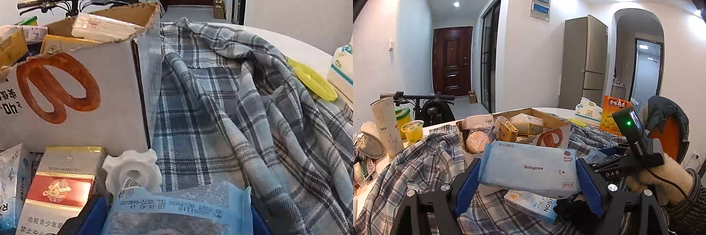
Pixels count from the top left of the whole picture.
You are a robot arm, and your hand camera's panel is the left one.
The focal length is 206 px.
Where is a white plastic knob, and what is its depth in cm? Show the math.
Position in the image: (132, 173)
Endpoints: (106, 175), (159, 169)
Apparent size = sqrt((159 - 106)**2 + (175 - 169)**2) = 53 px
True size ~ 3.5 cm
Depth = focal length * true size / apparent size = 206 * 3.5 / 53 = 13.6 cm
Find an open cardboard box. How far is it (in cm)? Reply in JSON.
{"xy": [62, 107], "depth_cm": 12.9}
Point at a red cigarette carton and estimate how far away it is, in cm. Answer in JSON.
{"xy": [62, 183], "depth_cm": 13.1}
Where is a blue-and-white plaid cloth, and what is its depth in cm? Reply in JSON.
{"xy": [239, 107], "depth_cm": 18.7}
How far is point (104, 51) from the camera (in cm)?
9.8
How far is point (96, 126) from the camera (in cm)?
13.9
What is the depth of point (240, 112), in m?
0.183
